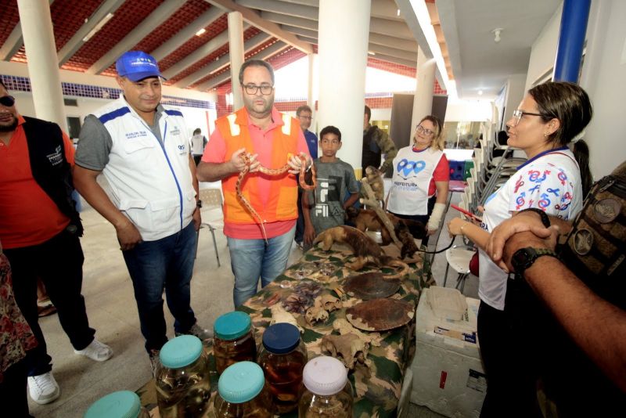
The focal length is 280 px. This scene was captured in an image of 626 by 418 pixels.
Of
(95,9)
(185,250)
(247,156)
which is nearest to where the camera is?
(247,156)

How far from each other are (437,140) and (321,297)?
2.13 m

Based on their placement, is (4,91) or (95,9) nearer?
(4,91)

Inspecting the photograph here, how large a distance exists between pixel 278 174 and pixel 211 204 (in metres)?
2.62

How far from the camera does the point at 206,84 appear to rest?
59.7ft

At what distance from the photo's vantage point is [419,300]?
5.45ft

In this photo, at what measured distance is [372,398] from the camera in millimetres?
886

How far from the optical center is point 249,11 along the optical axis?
11.0m

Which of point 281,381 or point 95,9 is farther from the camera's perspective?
point 95,9

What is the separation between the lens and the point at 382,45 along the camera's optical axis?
11.3 meters

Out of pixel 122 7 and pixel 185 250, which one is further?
pixel 122 7

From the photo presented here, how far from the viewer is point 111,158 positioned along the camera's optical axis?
165cm

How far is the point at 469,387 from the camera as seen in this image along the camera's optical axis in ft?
5.26

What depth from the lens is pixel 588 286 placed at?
1.93ft

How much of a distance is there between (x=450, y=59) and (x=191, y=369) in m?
7.84

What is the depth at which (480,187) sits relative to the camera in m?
4.35

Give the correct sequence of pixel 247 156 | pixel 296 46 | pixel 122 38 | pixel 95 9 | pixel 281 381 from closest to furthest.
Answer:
1. pixel 281 381
2. pixel 247 156
3. pixel 95 9
4. pixel 122 38
5. pixel 296 46

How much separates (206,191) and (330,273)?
3021mm

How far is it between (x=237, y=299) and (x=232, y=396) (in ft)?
4.82

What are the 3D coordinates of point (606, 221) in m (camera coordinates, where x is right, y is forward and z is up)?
(0.66, 0.63, -0.03)

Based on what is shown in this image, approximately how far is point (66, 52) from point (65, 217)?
13811mm

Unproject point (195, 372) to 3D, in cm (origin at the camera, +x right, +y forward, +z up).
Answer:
(-33, 78, -45)

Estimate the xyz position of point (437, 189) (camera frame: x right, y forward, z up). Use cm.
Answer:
(125, 283, 19)
